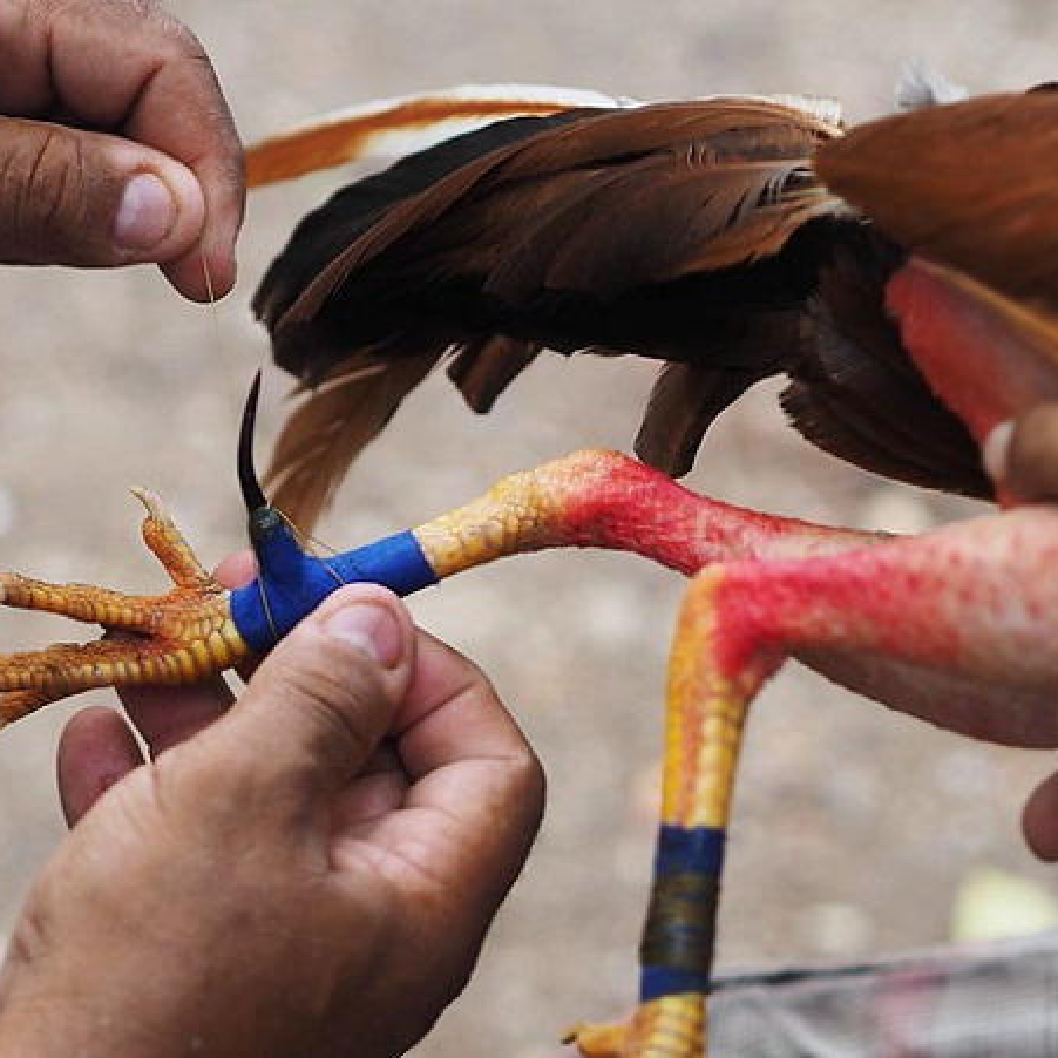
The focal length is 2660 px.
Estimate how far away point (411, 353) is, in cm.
72.1
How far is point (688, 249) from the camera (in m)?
0.647
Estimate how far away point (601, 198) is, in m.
0.656
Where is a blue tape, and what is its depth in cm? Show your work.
Location: (317, 580)
Endpoints: (233, 601), (423, 554)
Apparent size = √((423 - 233)² + (601 - 554)²) = 196 px
Real size ≈ 4.8 cm
Depth = focal length × real size / apparent size = 2660 × 4.8 / 196 = 65.1 cm
